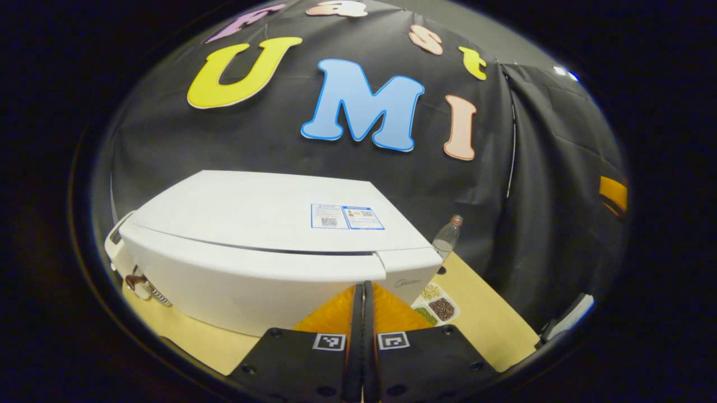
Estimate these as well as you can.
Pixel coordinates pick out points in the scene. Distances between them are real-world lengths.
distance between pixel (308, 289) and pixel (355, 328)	7.5 cm
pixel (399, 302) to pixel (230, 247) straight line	15.5 cm
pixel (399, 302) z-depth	10.6 cm
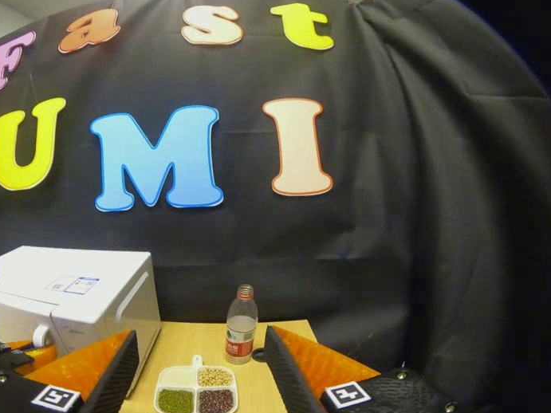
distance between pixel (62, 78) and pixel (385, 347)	141.3 cm
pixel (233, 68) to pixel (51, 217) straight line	69.8 cm
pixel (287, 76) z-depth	64.1 cm
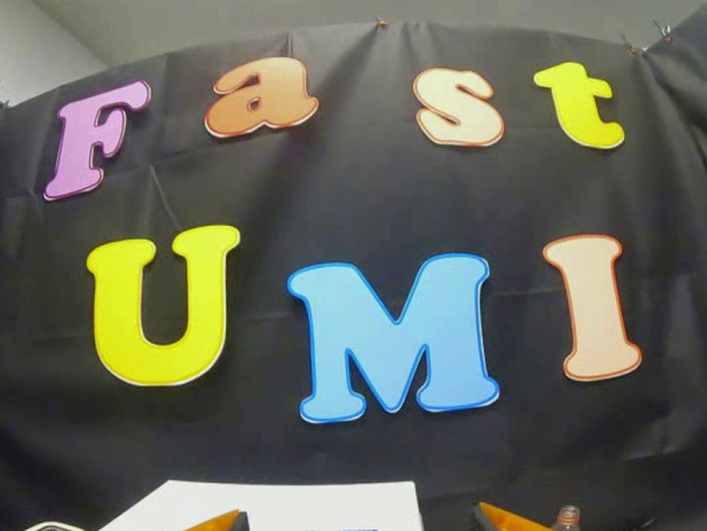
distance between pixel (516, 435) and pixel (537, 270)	33.4 cm
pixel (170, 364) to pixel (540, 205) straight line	74.6 cm
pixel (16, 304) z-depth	66.7 cm
